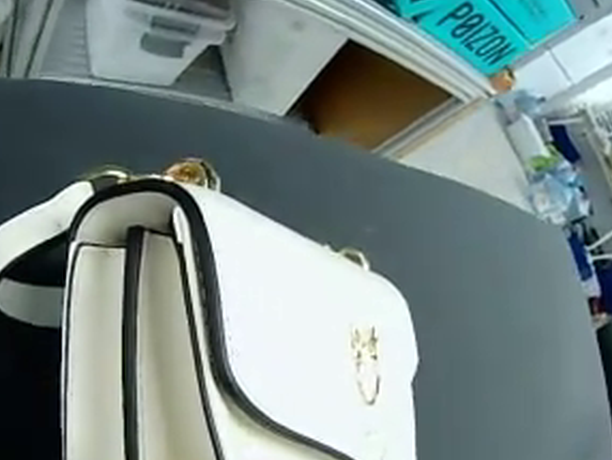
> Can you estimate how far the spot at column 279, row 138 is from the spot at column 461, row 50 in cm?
approximately 77.9 centimetres
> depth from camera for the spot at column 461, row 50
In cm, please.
approximately 94.1 centimetres
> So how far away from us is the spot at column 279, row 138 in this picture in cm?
approximately 35.6 centimetres
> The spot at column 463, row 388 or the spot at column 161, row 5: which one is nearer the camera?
the spot at column 463, row 388
